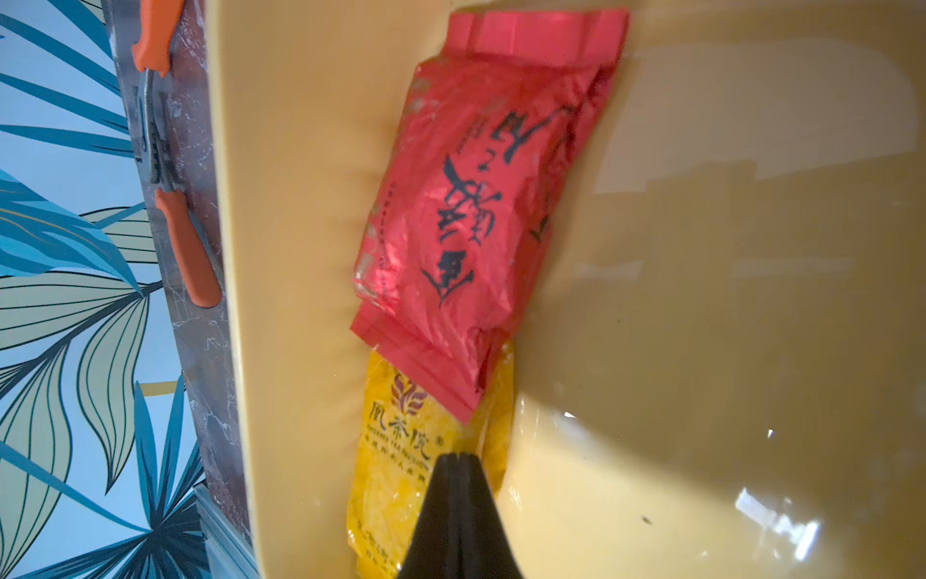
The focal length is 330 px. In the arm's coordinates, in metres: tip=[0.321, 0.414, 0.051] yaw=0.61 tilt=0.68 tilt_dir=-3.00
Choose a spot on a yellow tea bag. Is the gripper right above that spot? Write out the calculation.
Yellow tea bag: pixel (396, 451)
Where the gripper would land: (491, 434)
Error right in the picture ≈ -0.024 m
Error up in the picture ≈ -0.004 m
Picture right, in the arm's axes = (cos(yaw), sin(yaw)) = (cos(0.61), sin(0.61)) = (0.820, 0.573)
Picture up, in the arm's axes = (-sin(yaw), cos(yaw)) = (-0.573, 0.820)
Move = error right × picture right + error up × picture up = -0.024 × (0.820, 0.573) + (-0.004) × (-0.573, 0.820) = (-0.017, -0.017) m
Target = tip + move = (0.321, 0.414) + (-0.017, -0.017) = (0.304, 0.397) m
Length of the move = √((-0.017)² + (-0.017)²) = 0.024 m
Lined up (within 0.02 m)? 0.024 ≥ 0.02, so no
